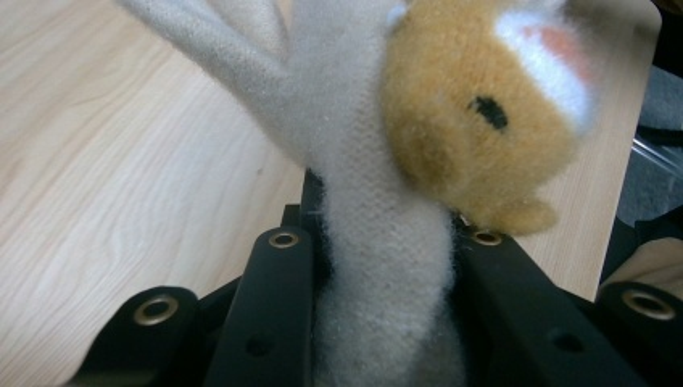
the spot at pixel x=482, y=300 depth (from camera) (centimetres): 6.5
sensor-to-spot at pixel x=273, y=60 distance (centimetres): 9.2
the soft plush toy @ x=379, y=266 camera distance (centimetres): 7.4
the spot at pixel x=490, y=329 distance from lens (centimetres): 6.1
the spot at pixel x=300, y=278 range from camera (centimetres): 6.5
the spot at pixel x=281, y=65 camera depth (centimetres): 9.2
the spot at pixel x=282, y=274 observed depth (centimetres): 6.5
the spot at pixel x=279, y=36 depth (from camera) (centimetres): 9.5
